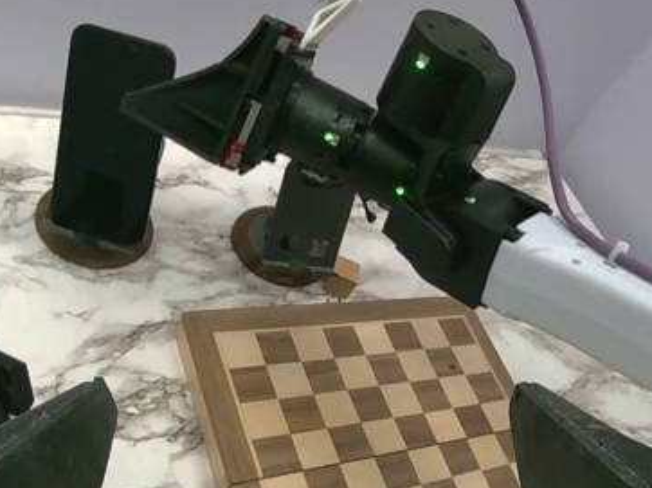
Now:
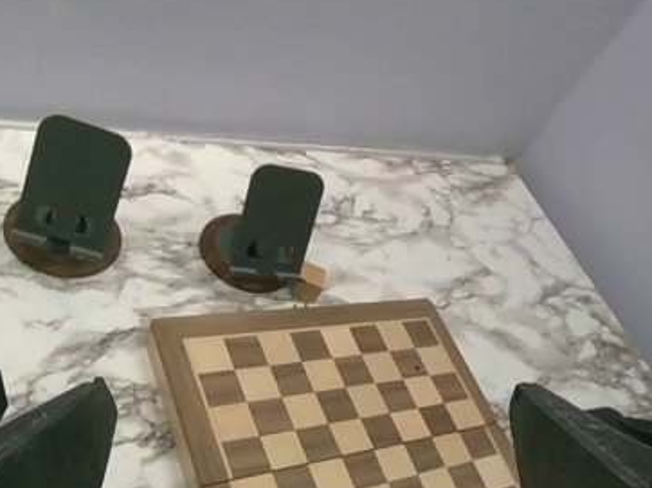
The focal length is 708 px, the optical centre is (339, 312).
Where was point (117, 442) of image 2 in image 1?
[145, 437]
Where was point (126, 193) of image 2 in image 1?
[159, 184]
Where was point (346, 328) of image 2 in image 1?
[380, 325]
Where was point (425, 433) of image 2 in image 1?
[460, 434]
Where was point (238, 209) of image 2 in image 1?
[271, 201]
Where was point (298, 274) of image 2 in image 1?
[331, 268]
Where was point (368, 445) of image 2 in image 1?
[401, 446]
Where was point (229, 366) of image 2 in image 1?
[260, 361]
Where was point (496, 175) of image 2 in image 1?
[534, 170]
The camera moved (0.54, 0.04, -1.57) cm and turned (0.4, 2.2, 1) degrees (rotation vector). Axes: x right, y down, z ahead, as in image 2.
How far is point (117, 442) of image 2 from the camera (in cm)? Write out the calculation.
Match in image 1: (145, 437)
Lens distortion: small
With the camera's turn undone = (145, 437) rotated by (-0.4, -2.2, -1) degrees = (117, 447)
Disparity in y = 447 − 442 = 5 px, too small to triangulate
Depth ≈ 50.3 cm
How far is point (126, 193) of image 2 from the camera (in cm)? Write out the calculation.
Match in image 1: (159, 184)
Lens distortion: small
With the camera's turn undone = (159, 184) rotated by (-0.4, -2.2, -1) degrees = (128, 191)
Disparity in x = 128 − 126 = 2 px, too small to triangulate
Depth ≈ 65.4 cm
